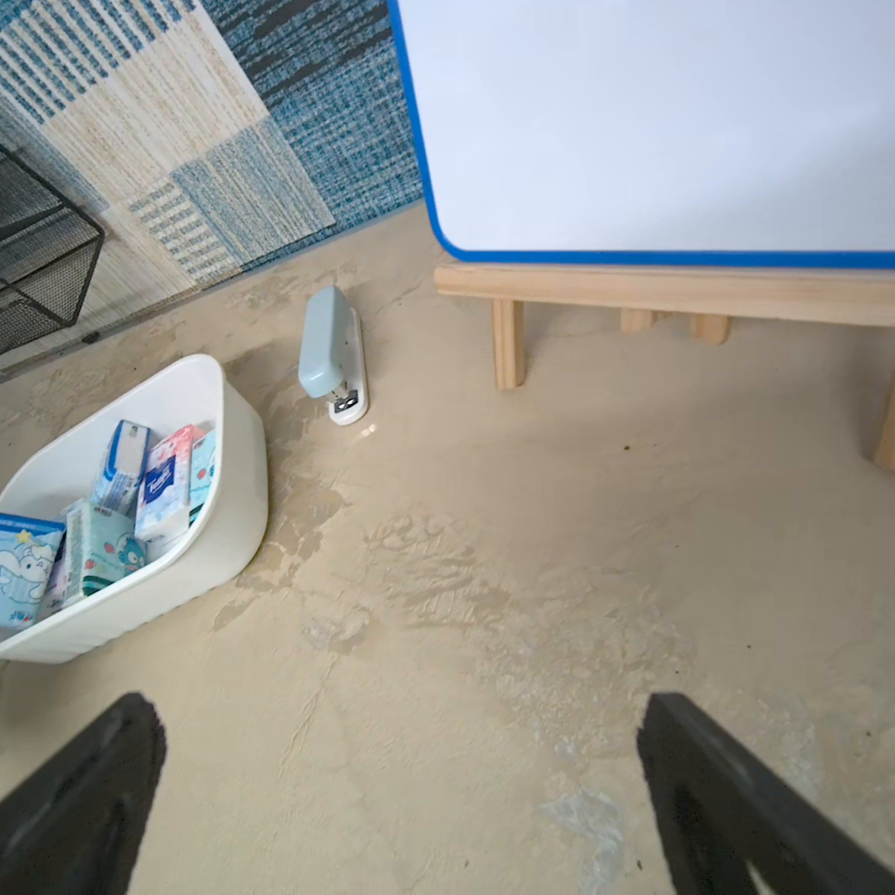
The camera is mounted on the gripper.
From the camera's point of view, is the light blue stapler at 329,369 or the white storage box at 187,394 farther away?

white storage box

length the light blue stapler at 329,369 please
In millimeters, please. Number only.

99

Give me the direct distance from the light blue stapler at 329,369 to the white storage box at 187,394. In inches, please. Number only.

5.6

